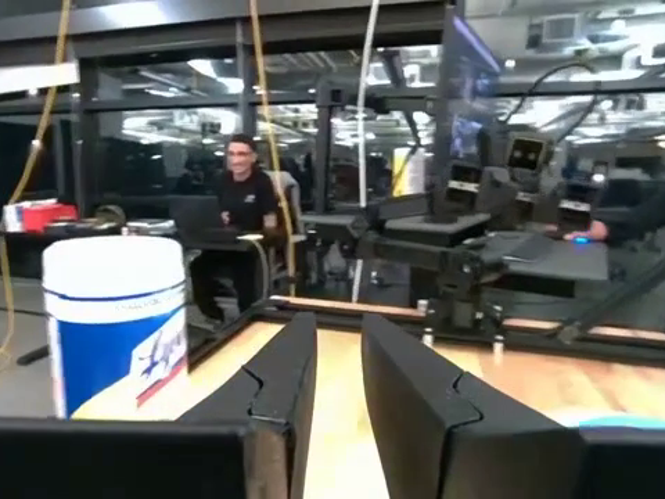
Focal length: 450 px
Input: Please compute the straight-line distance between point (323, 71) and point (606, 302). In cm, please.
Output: About 320 centimeters.
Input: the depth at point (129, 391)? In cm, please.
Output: About 33 centimeters.
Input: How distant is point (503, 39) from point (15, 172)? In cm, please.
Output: About 433 centimeters.
